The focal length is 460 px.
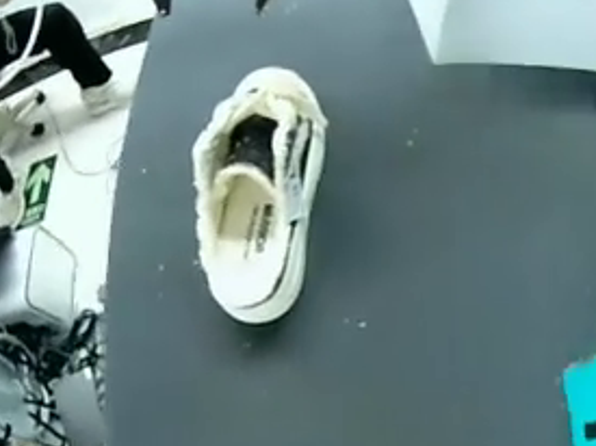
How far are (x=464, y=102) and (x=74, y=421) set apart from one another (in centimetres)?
110.3

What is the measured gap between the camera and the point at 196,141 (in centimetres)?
49.8

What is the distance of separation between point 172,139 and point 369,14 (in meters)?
0.300

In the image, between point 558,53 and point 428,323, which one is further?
point 558,53

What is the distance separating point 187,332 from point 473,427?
0.859ft

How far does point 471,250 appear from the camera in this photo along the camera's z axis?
0.398 meters

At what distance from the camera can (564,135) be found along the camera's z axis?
0.453 meters

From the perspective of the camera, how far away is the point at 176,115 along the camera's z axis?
1.722 feet

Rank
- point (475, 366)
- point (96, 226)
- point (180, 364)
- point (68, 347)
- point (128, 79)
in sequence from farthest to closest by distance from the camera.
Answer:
point (128, 79) → point (96, 226) → point (68, 347) → point (180, 364) → point (475, 366)

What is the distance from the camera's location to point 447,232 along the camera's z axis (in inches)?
16.10

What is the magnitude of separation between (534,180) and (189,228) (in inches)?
13.70

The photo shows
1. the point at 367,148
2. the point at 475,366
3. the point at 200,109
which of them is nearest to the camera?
the point at 475,366

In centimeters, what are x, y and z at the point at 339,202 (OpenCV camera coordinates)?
(3.8, -2.0, 43.8)

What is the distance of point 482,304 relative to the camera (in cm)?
37.2

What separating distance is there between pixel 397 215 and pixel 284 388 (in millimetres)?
188

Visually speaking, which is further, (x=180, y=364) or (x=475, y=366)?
(x=180, y=364)

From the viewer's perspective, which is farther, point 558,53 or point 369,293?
point 558,53

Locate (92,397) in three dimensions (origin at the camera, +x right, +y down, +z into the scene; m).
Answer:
(-0.546, 0.390, 1.024)

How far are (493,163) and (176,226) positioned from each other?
0.323 metres

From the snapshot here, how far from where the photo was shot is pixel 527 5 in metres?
0.423

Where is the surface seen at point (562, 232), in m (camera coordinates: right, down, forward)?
(0.254, 0.000, 0.396)

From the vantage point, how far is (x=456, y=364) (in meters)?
0.350

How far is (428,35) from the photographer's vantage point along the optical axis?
0.524 metres
